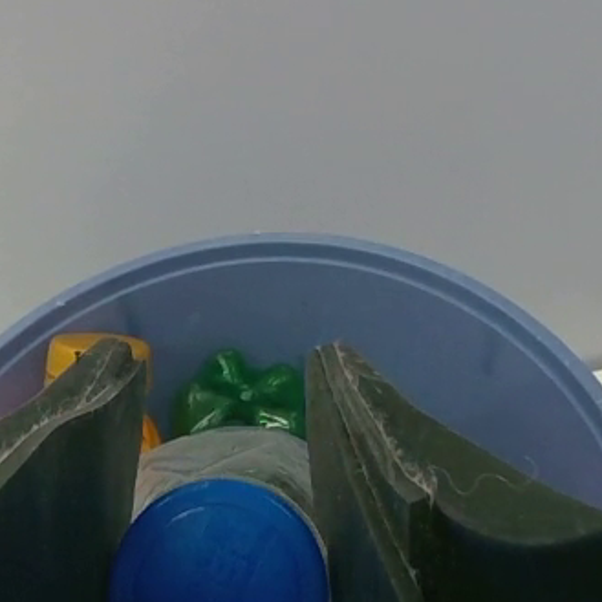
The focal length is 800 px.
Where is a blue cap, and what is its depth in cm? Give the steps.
Position in the image: (220, 595)
Endpoints: (110, 590), (328, 590)
Size in the image = 328 − 110 = 218 px
Actual size ≈ 2.7 cm
Distance from the camera = focal length × actual size / size in the image = 800 × 2.7 / 218 = 9.9 cm
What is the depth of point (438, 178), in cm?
43.7
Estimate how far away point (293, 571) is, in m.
0.096
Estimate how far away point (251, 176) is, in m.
0.418
